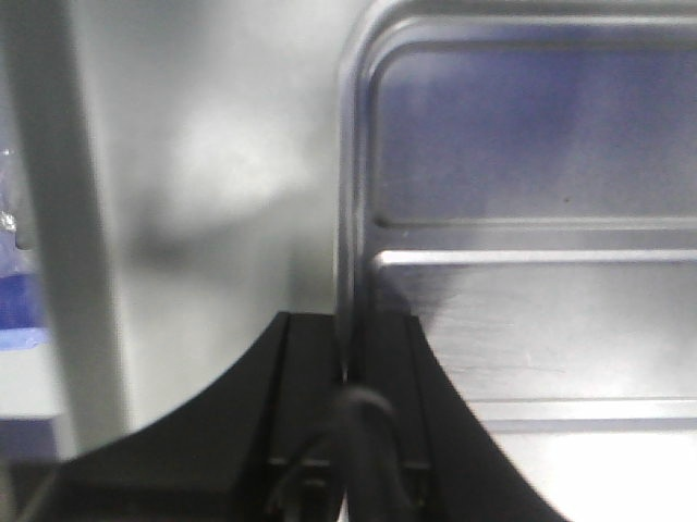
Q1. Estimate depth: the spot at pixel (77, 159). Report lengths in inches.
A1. Seen from the camera, the spot at pixel (77, 159) lies at a depth of 4.8 in.

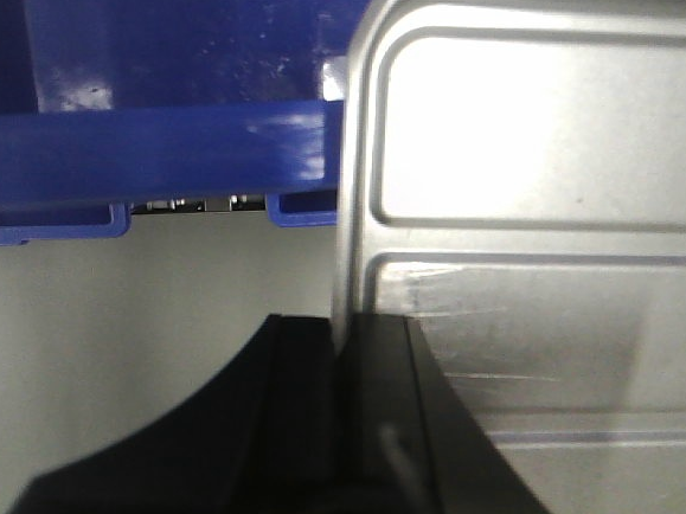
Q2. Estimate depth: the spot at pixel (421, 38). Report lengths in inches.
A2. Seen from the camera, the spot at pixel (421, 38) lies at a depth of 4.4 in.

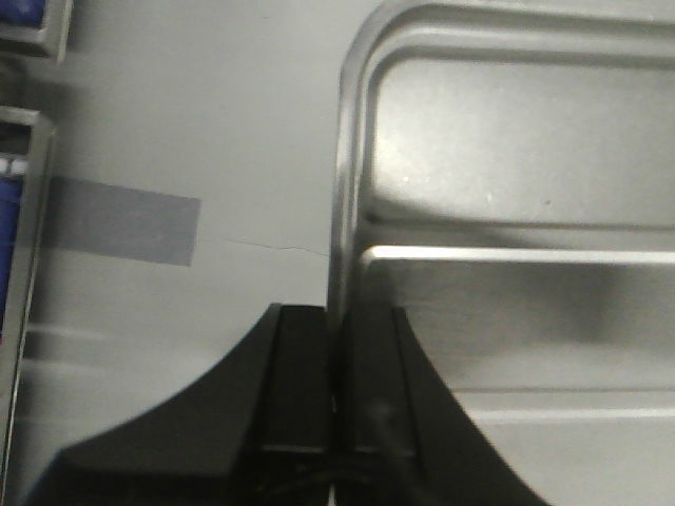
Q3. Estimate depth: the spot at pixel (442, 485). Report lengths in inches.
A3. Seen from the camera, the spot at pixel (442, 485) lies at a depth of 2.4 in.

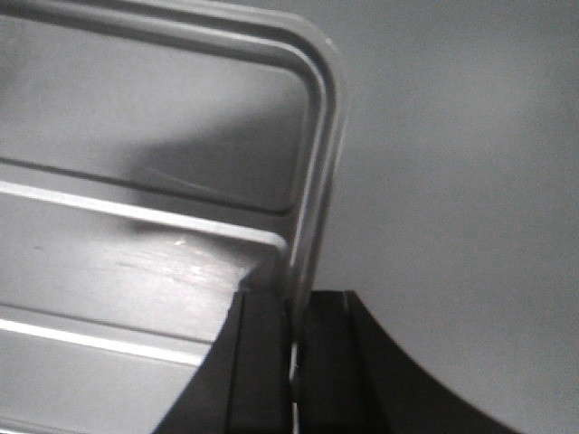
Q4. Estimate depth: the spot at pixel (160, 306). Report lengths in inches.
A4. Seen from the camera, the spot at pixel (160, 306) lies at a depth of 5.3 in.

